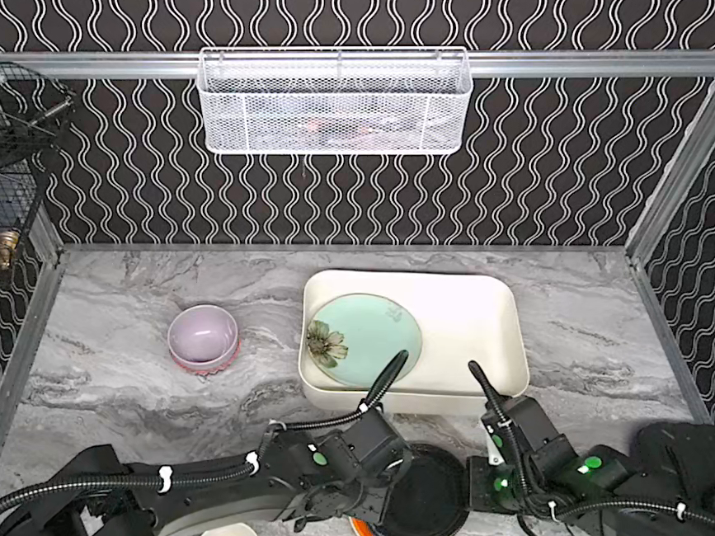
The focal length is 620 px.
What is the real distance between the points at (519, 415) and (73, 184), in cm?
90.8
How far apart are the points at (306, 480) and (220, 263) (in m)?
0.690
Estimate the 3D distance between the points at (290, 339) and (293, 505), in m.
0.520
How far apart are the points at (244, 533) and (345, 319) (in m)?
0.426
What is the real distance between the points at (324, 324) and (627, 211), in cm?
63.7
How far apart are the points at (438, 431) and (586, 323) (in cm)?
36.4
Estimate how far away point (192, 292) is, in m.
1.159
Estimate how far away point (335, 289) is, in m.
1.087
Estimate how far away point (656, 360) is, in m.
1.066
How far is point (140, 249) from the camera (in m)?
1.231
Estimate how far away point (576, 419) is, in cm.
99.5
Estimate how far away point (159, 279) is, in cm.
117.9
